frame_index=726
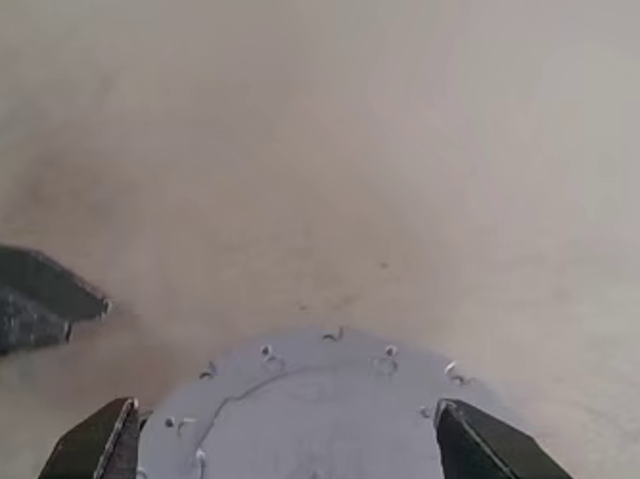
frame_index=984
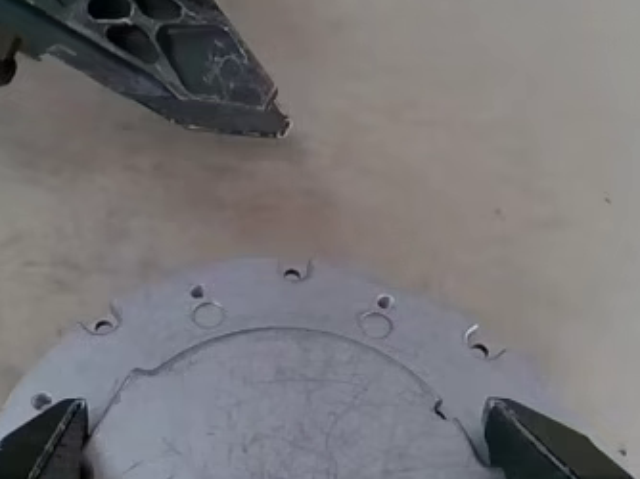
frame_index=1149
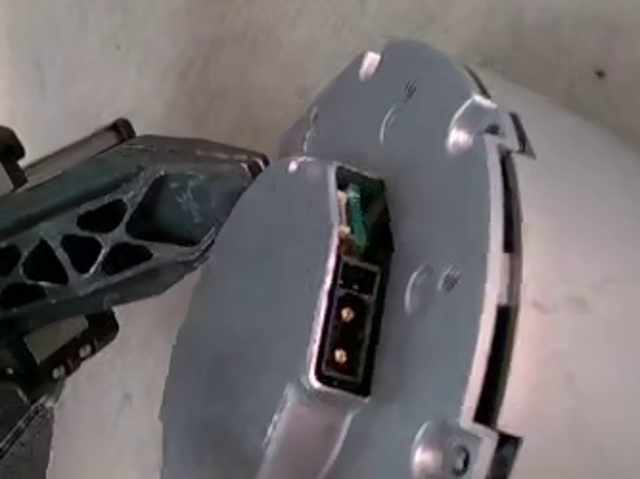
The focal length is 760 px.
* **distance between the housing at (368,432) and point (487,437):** 1.5 cm
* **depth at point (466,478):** 6.4 cm
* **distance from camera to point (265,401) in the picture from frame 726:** 15.7 cm
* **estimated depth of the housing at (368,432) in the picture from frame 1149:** 7.6 cm
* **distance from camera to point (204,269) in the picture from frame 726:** 25.5 cm
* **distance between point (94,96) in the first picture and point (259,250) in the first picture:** 12.2 cm
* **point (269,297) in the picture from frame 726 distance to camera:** 24.5 cm
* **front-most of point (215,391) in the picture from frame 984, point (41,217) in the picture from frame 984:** Point (215,391) in the picture from frame 984
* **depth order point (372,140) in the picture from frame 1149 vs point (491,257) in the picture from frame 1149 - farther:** Point (372,140) in the picture from frame 1149
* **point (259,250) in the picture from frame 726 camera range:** 26.0 cm
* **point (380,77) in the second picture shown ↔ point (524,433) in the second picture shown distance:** 11.8 cm
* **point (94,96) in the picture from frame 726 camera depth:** 32.7 cm
